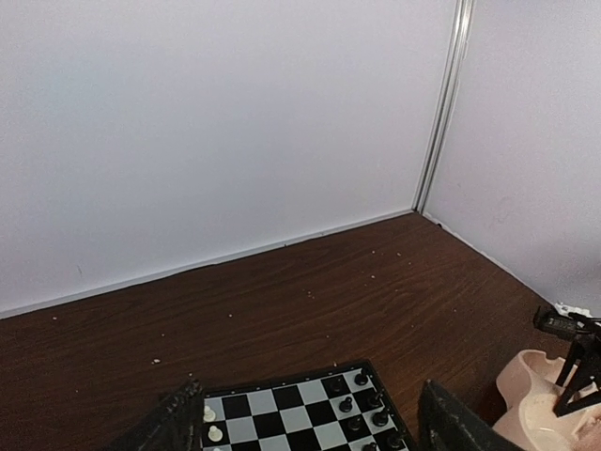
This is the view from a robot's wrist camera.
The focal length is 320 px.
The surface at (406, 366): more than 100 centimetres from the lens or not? no
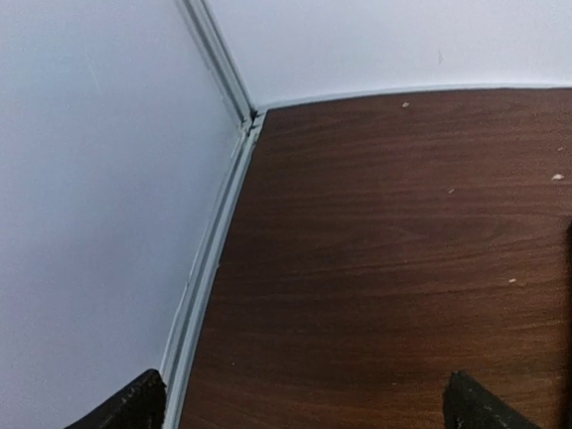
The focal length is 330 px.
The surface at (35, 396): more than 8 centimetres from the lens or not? yes
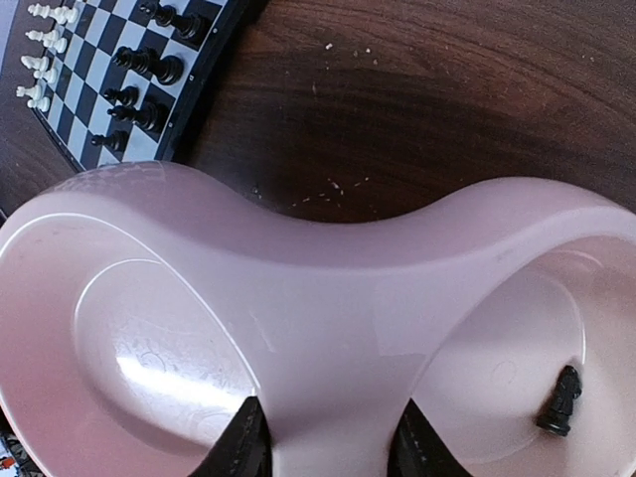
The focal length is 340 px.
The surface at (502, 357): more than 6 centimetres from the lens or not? yes
